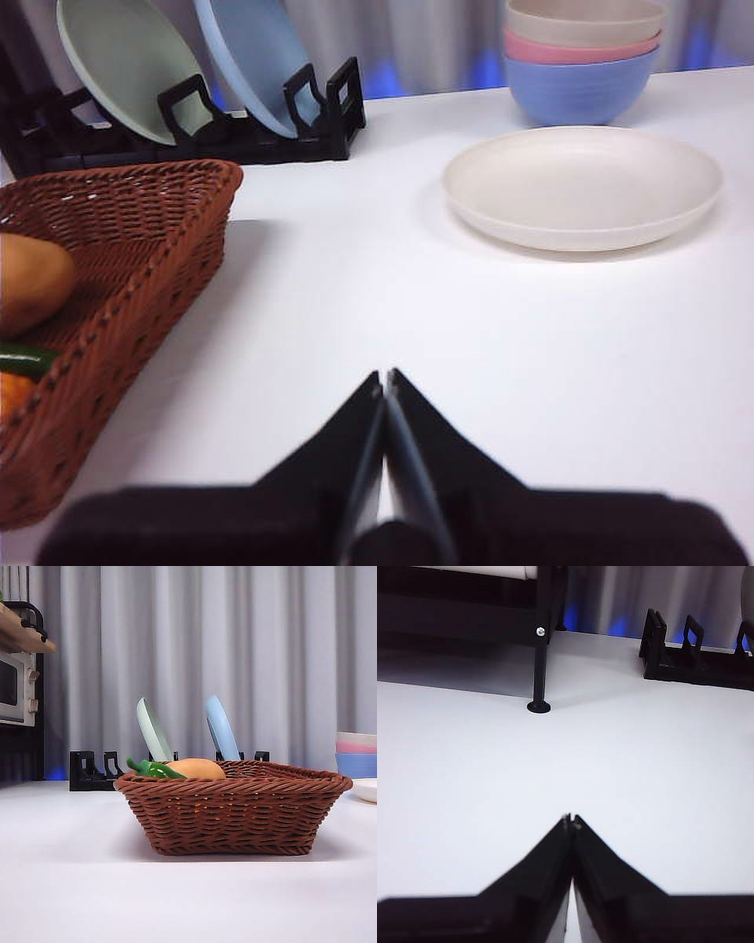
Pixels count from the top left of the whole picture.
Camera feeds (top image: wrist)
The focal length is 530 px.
the spot at 10,404 depth from viewpoint (centimetres) = 23
the corn at 9,394 depth from viewpoint (centimetres) = 23
the spot at 544,189 depth from viewpoint (centimetres) = 44
the spot at 318,65 depth from viewpoint (centimetres) = 75
the spot at 439,96 depth from viewpoint (centimetres) = 74
the spot at 185,449 depth from viewpoint (centimetres) = 26
